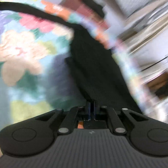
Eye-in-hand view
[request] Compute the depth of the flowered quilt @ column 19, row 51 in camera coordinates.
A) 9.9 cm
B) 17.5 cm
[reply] B
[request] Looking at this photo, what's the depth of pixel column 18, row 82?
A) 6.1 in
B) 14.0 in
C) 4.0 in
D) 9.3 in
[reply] A
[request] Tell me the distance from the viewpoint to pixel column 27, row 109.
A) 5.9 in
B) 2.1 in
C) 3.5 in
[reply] A
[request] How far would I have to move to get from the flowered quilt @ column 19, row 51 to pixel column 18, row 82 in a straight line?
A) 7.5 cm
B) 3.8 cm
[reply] A
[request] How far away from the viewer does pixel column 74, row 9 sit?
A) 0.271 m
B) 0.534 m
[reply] B
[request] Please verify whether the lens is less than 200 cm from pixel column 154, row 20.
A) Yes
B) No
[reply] A
